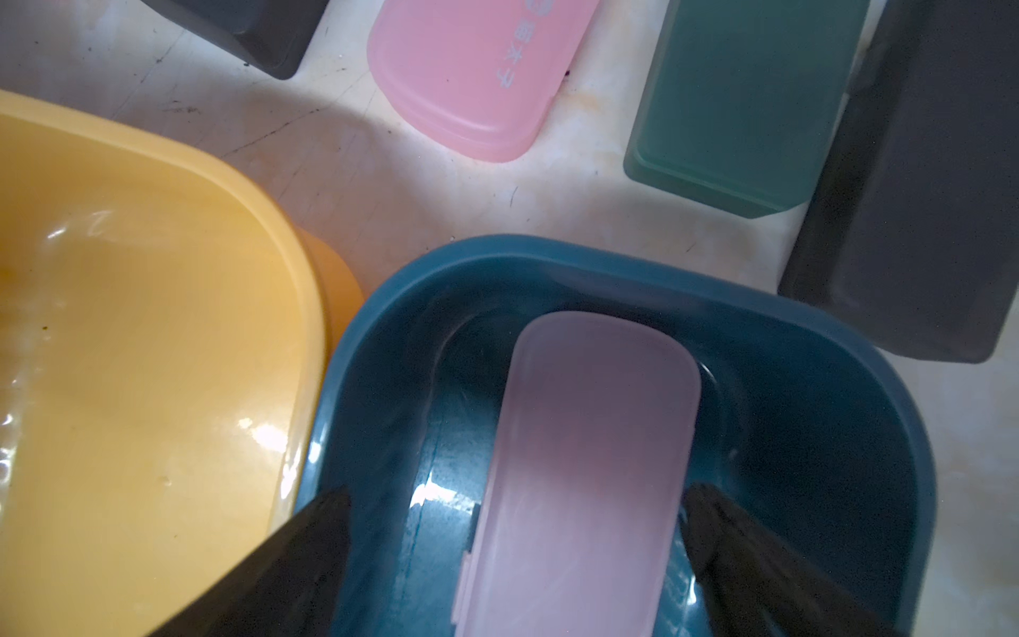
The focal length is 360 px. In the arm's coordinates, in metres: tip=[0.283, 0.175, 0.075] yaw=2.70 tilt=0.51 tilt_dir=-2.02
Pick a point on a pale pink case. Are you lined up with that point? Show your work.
Pale pink case: pixel (595, 419)
Going straight down, the gripper lands at: (523, 463)
Offset right in the image ~ 0.027 m
Offset up in the image ~ 0.016 m
Image right, in the arm's axes = (cos(yaw), sin(yaw)) = (cos(2.70), sin(2.70)) = (-0.904, 0.427)
Image up, in the arm's axes = (-sin(yaw), cos(yaw)) = (-0.427, -0.904)
Move = offset right * image right + offset up * image up = 0.027 * (-0.904, 0.427) + 0.016 * (-0.427, -0.904) = (-0.031, -0.003) m
Target = tip + move = (0.283, 0.175) + (-0.031, -0.003) = (0.252, 0.172) m
Length of the move = sqrt((-0.031)**2 + (-0.003)**2) = 0.031 m
Lined up (within 0.02 m)? 0.031 >= 0.02, so no
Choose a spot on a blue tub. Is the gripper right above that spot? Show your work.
Blue tub: pixel (828, 419)
Going straight down, the gripper lands at: (523, 463)
Offset right in the image ~ 0.101 m
Offset up in the image ~ 0.020 m
Image right, in the arm's axes = (cos(yaw), sin(yaw)) = (cos(2.70), sin(2.70)) = (-0.904, 0.427)
Image up, in the arm's axes = (-sin(yaw), cos(yaw)) = (-0.427, -0.904)
Move = offset right * image right + offset up * image up = 0.101 * (-0.904, 0.427) + 0.020 * (-0.427, -0.904) = (-0.100, 0.025) m
Target = tip + move = (0.283, 0.175) + (-0.100, 0.025) = (0.183, 0.200) m
Length of the move = sqrt((-0.100)**2 + 0.025**2) = 0.103 m
Lined up (within 0.02 m)? 0.103 >= 0.02, so no
